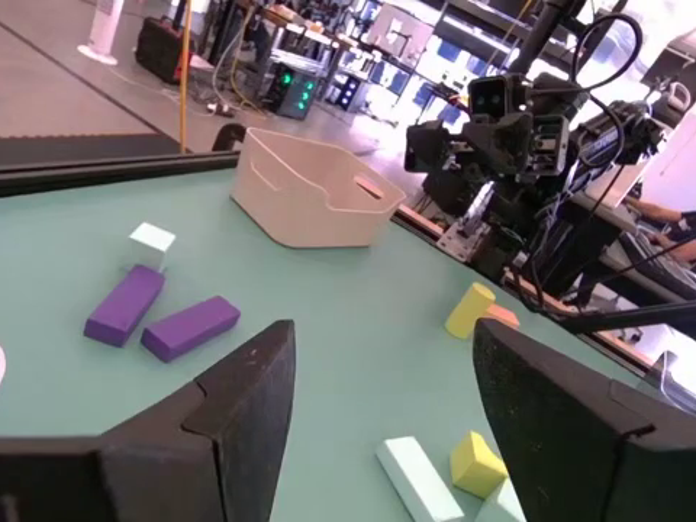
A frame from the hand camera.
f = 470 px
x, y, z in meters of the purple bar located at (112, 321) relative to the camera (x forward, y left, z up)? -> (0.291, 0.140, -0.035)
